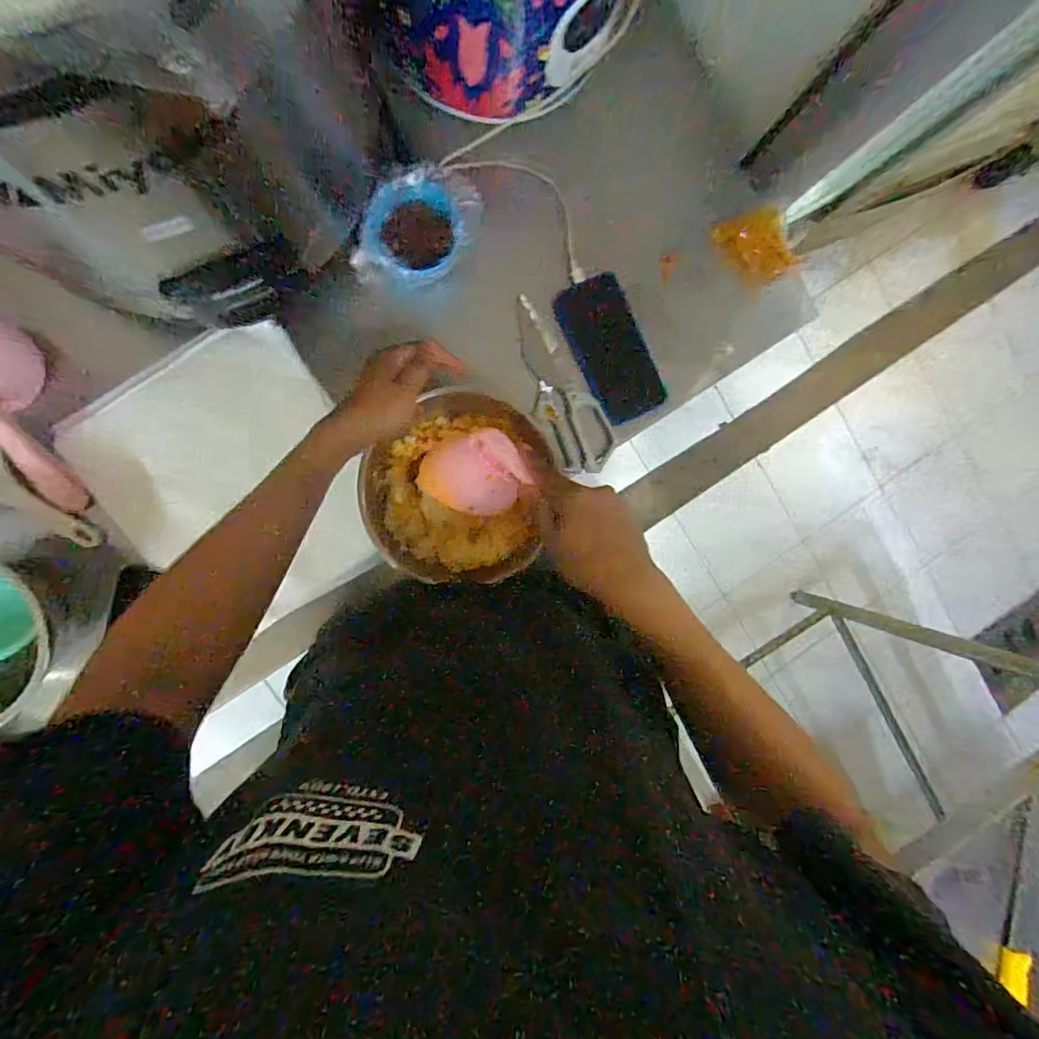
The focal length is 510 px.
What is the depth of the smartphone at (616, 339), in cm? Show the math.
Edges: (579, 281), (641, 417)
Actual span parallel to the image plane ≈ 17.0 cm
Span in the image = √((641 − 579)² + (417 − 281)²) = 149 px
Distance = focal length × actual span / span in the image = 510 × 17.0 / 149 = 58.2 cm
